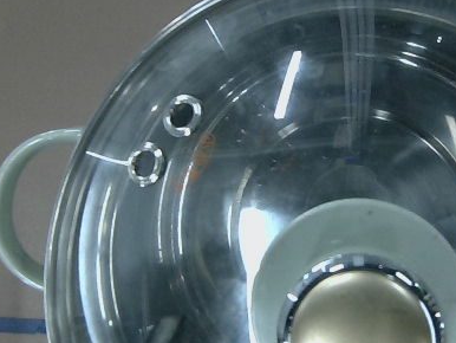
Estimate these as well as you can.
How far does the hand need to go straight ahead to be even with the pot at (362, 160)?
roughly 13.0 cm

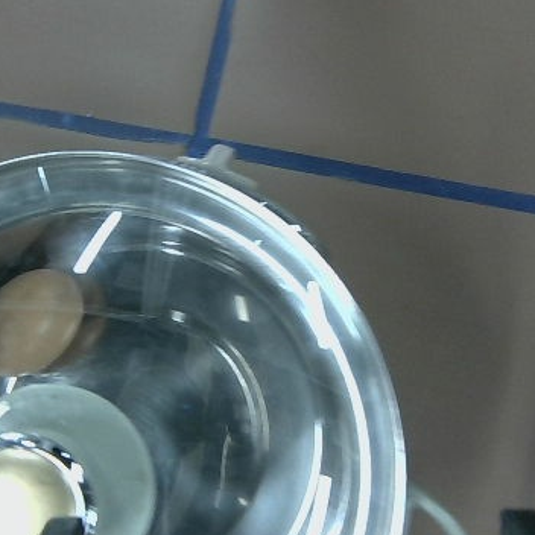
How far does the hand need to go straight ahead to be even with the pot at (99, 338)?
roughly 19.8 cm

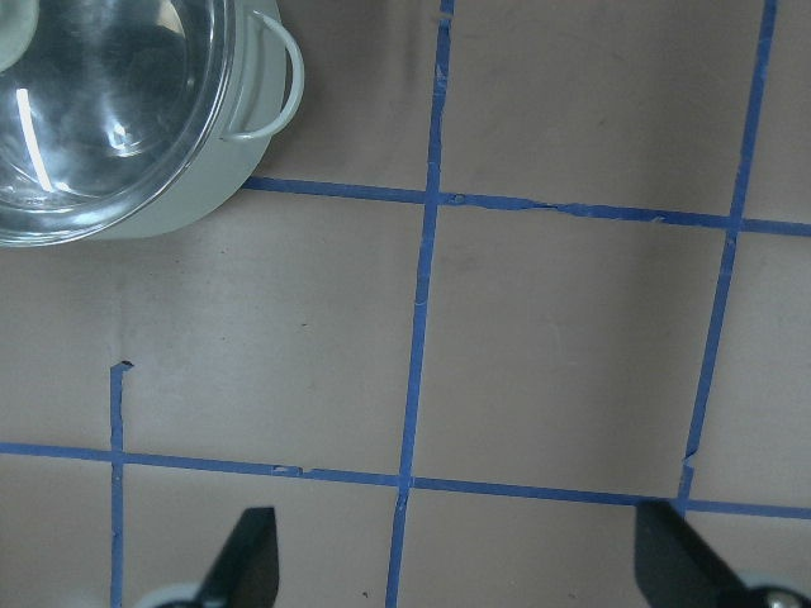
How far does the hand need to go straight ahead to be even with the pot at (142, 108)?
roughly 26.3 cm

